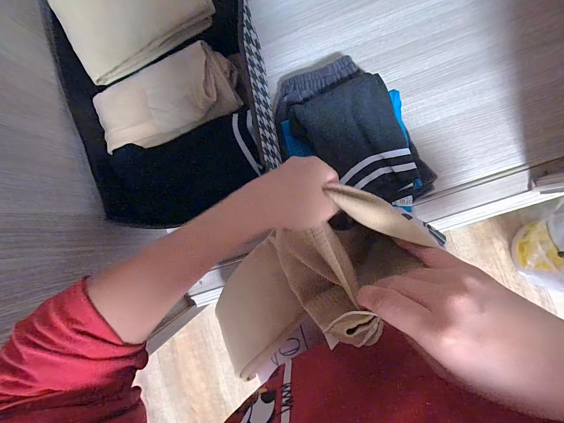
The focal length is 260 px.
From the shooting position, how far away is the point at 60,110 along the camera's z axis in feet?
1.304

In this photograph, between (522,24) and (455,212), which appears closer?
(455,212)

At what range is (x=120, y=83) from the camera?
44.6cm

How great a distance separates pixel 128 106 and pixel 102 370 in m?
0.418

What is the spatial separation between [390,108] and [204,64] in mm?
324

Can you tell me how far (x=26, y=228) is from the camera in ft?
1.019

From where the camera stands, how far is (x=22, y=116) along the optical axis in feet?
1.139

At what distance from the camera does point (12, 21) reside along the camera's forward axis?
0.379 m

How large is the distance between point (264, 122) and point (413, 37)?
40.2 cm

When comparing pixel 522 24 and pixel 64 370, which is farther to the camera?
pixel 522 24

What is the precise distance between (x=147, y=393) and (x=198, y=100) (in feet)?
2.475

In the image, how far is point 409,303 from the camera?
169mm

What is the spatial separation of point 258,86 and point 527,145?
2.253 feet

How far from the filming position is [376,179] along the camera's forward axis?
0.471 metres

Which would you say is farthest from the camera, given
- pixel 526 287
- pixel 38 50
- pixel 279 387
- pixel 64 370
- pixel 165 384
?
pixel 165 384

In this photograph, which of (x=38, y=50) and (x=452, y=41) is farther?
(x=452, y=41)

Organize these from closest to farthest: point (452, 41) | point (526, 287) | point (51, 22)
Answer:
point (51, 22)
point (452, 41)
point (526, 287)

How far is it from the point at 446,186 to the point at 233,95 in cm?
44.2

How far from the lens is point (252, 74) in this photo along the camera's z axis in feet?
1.318

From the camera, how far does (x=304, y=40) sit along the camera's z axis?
22.70 inches

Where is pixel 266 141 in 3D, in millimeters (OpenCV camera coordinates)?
(-24, -106, 397)

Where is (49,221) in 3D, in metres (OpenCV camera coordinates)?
(-0.296, 0.013, 0.336)

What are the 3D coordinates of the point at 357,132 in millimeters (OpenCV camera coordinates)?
(136, -142, 471)
